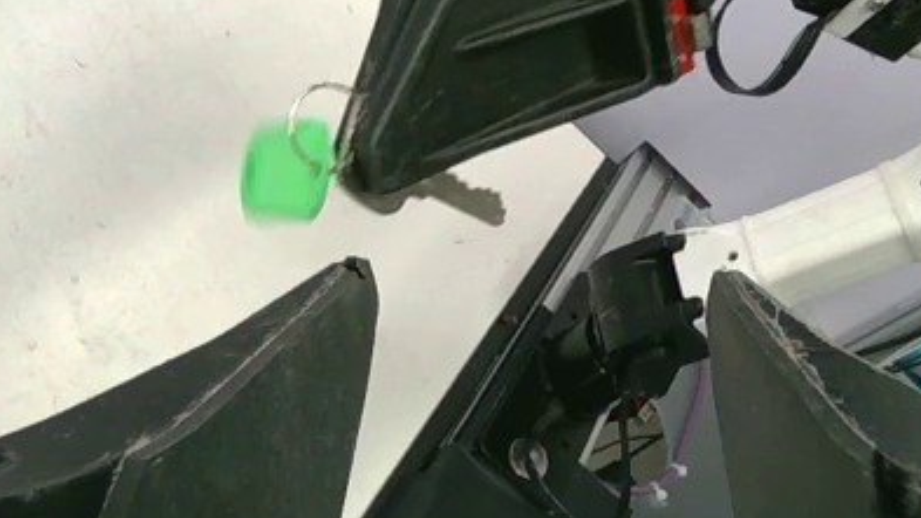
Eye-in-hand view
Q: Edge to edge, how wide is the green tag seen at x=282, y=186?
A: About 1.7 cm.
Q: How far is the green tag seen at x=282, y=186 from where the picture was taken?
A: About 18.6 cm.
